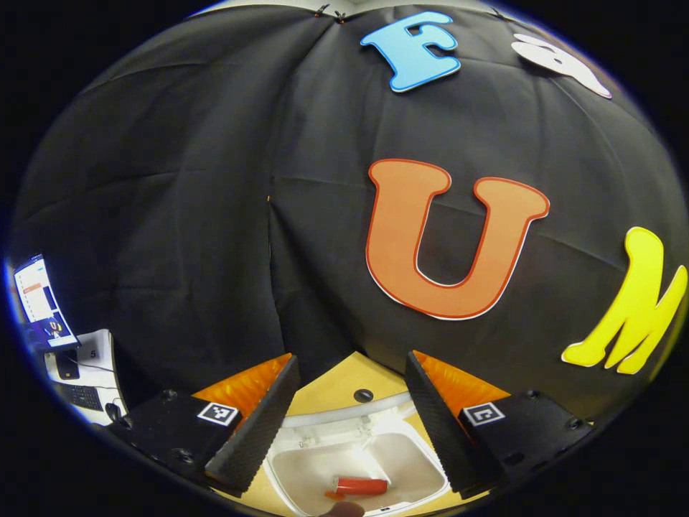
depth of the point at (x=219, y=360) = 25 inches
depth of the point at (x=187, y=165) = 16 inches
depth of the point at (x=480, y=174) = 11 inches
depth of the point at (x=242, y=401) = 3 inches
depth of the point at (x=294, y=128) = 19 inches
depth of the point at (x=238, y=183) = 20 inches
